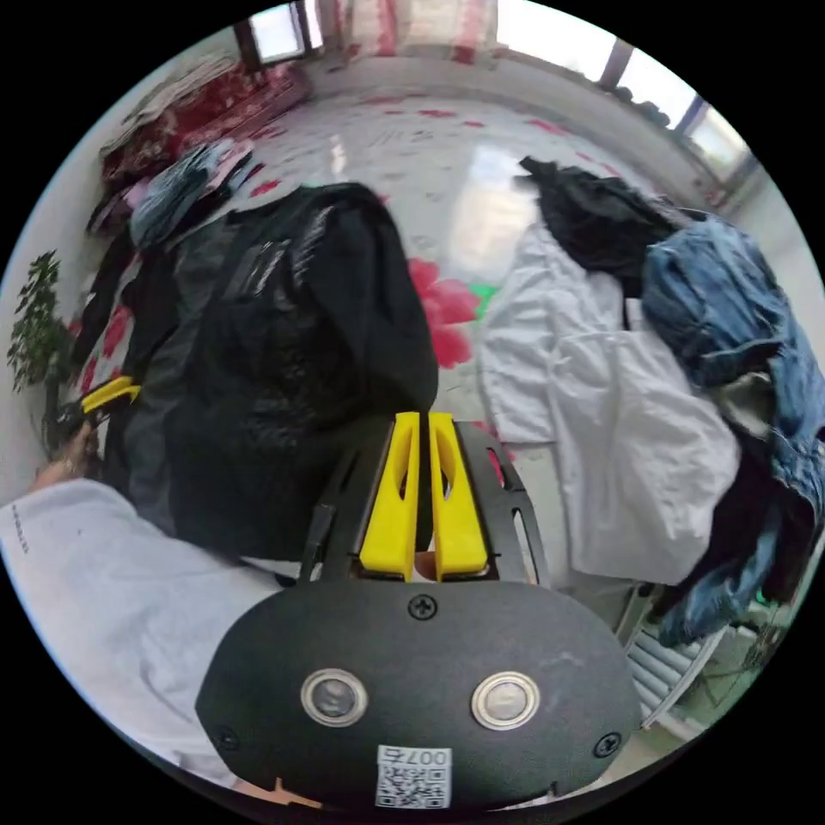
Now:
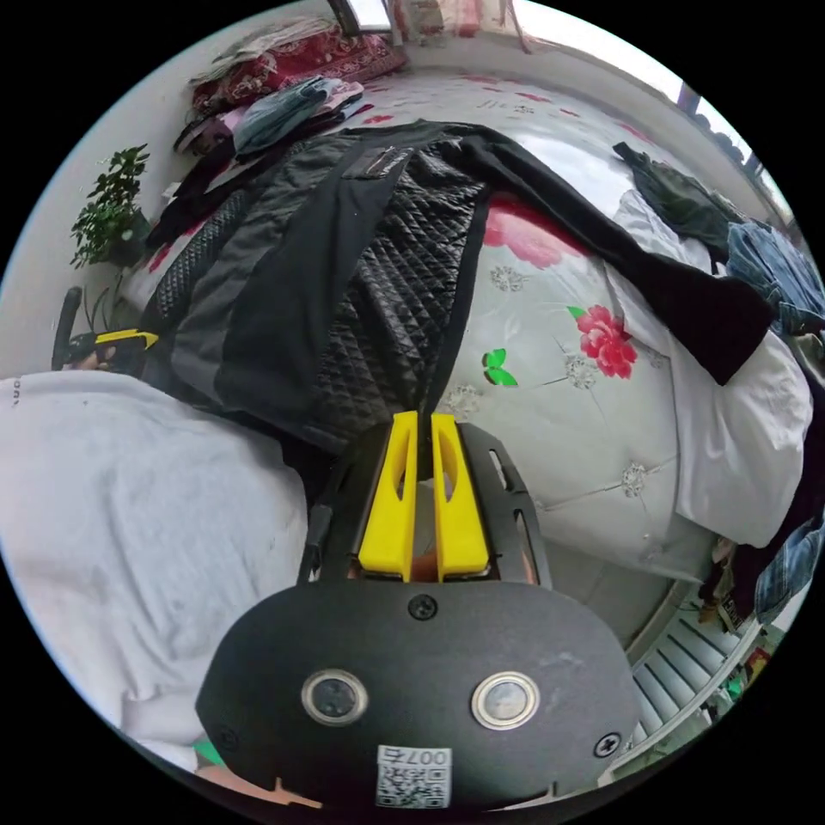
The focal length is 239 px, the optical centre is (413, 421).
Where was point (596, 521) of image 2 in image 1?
hidden
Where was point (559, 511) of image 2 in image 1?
hidden
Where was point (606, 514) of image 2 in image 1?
hidden
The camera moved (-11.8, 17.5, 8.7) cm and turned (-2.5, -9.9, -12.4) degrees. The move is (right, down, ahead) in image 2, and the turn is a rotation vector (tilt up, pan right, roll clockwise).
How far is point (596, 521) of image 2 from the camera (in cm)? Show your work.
Match in image 1: hidden, so can't triangulate
Depth ≈ 24.7 cm
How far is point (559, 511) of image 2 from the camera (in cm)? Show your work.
Match in image 1: hidden, so can't triangulate
Depth ≈ 25.8 cm
